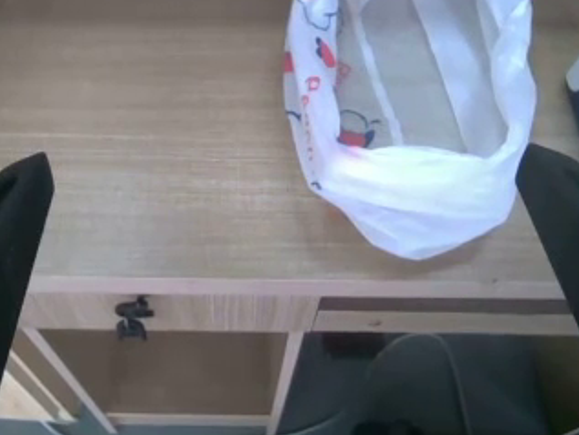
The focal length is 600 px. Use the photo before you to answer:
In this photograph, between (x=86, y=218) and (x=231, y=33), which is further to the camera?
(x=231, y=33)

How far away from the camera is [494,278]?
0.45 m

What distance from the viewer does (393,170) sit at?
389 millimetres

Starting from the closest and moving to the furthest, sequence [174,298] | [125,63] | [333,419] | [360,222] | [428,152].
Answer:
1. [428,152]
2. [360,222]
3. [174,298]
4. [125,63]
5. [333,419]

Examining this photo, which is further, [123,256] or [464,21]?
[464,21]

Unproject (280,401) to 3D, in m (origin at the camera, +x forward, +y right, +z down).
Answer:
(0.848, -0.017, 0.252)

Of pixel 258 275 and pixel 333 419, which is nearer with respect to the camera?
pixel 258 275

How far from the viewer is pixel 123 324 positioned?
47.6cm

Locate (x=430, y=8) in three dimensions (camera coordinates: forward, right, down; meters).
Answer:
(0.585, 0.130, -0.196)

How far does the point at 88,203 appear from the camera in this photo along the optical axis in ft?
1.48

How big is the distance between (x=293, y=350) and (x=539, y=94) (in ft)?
1.13

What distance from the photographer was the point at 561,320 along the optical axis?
1.851 feet

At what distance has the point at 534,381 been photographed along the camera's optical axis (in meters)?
1.14

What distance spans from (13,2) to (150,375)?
2.007 feet

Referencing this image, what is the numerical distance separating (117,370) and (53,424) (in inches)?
7.12

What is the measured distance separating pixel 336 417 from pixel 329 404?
0.02 m

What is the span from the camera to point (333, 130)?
0.40 metres

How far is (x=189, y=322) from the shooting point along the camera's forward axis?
53.3cm

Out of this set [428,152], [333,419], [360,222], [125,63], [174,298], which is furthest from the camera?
[333,419]

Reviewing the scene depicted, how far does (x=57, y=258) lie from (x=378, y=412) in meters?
0.79

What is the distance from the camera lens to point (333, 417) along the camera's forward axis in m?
1.07

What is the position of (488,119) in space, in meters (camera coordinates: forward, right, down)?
(0.512, 0.158, -0.079)

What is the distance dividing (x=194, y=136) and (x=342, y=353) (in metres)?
0.73
